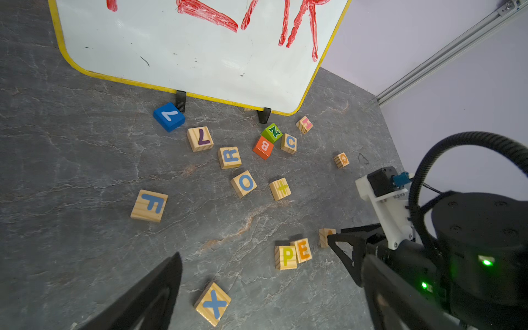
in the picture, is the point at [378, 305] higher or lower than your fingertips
lower

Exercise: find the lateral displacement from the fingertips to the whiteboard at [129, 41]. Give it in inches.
6.6 inches left

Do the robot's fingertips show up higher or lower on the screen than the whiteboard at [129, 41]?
lower

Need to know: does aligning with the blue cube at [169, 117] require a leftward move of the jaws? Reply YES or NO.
YES

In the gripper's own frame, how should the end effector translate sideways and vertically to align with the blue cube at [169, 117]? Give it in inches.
5.5 inches left / 0.9 inches up

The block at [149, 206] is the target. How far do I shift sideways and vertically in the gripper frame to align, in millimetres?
137 millimetres left / 53 millimetres down

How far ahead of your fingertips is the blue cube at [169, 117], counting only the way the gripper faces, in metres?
0.204 metres

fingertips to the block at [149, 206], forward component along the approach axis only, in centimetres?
11.0 centimetres

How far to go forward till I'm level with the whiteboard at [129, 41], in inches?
8.0 inches

